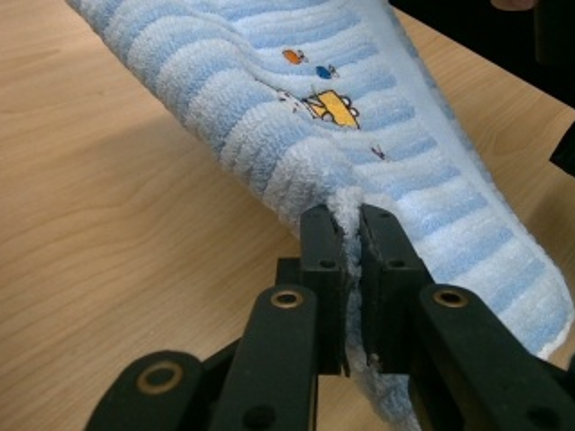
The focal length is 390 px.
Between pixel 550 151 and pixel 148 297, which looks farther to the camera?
pixel 550 151

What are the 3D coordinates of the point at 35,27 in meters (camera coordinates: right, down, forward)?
(-0.198, -0.148, 0.313)

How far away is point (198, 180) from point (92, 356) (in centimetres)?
10.9

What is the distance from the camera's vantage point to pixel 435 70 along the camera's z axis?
34.2 cm

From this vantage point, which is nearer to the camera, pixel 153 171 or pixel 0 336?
pixel 0 336

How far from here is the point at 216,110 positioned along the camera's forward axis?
0.123 m

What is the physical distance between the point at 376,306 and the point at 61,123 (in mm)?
250

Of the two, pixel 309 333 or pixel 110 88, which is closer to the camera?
pixel 309 333

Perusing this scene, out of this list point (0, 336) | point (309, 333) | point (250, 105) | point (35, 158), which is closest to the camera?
point (309, 333)

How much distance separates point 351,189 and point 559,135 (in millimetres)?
285

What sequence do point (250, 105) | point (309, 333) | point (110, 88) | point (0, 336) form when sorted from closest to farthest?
point (309, 333)
point (250, 105)
point (0, 336)
point (110, 88)

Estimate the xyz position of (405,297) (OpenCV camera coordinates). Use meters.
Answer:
(0.024, 0.017, 0.078)

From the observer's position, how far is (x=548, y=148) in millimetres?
294

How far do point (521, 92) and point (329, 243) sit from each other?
341 mm

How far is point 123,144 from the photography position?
0.248 m

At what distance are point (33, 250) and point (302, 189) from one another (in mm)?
158

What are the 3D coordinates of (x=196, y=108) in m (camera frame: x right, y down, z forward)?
(-0.029, -0.035, 0.127)

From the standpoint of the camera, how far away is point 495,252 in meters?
0.161

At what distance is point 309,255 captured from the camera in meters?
0.083

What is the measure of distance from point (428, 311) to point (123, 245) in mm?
177

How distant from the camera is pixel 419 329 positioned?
0.230 feet

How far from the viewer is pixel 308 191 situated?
11.4cm

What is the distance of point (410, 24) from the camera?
0.390 meters
